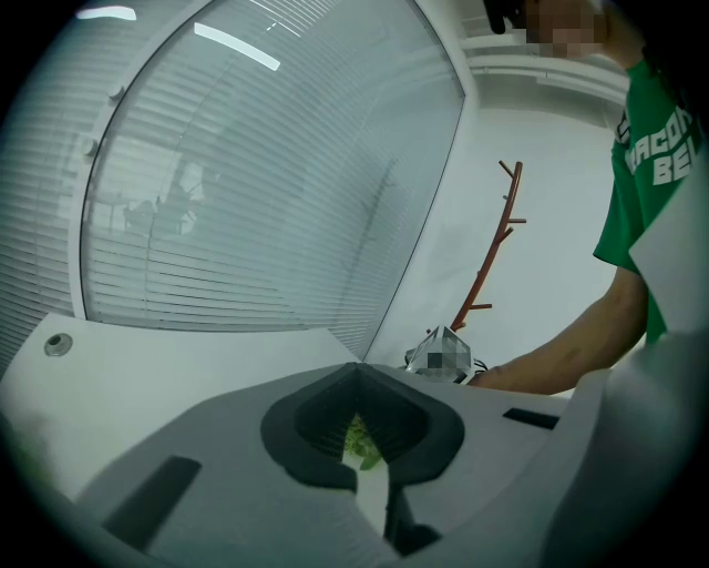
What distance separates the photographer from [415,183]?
65.8 cm

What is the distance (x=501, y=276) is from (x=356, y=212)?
824 millimetres

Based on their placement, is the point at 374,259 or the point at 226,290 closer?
the point at 226,290

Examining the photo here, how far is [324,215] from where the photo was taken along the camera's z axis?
1.449ft

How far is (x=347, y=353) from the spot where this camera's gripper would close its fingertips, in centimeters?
42.2

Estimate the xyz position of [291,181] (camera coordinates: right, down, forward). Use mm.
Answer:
(-148, -239, 347)

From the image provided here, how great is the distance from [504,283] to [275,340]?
1064mm

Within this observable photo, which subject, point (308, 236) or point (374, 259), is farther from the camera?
point (374, 259)

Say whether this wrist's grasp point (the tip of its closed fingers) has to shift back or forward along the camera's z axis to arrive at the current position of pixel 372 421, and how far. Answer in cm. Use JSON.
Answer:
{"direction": "back", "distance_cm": 2.8}

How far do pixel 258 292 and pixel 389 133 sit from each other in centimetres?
65.7

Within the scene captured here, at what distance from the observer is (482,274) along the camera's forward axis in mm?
590

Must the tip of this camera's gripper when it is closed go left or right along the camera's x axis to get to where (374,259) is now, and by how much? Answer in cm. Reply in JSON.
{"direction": "right", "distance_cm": 7.3}

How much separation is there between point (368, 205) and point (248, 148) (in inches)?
15.11

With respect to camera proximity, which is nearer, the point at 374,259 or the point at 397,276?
the point at 374,259

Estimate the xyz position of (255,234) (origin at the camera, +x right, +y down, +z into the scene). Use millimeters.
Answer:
(-227, -110, 343)

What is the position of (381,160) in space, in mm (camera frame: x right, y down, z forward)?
(91, -413, 489)

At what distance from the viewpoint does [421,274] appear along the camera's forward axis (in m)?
0.86

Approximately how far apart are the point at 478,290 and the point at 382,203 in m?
0.52

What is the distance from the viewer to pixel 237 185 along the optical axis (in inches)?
10.85

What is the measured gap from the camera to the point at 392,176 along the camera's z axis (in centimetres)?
55.1

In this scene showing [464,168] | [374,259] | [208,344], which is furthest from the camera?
[464,168]

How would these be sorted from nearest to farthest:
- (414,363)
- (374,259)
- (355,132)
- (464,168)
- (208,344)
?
(414,363) < (208,344) < (355,132) < (374,259) < (464,168)

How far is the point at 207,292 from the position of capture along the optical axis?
1.014 feet

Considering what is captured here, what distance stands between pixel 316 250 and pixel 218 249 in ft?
0.82

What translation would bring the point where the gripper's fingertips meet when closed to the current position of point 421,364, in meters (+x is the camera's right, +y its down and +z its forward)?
(0.075, 0.048, 0.078)

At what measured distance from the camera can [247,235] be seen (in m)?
0.33

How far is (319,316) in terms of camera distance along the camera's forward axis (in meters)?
0.58
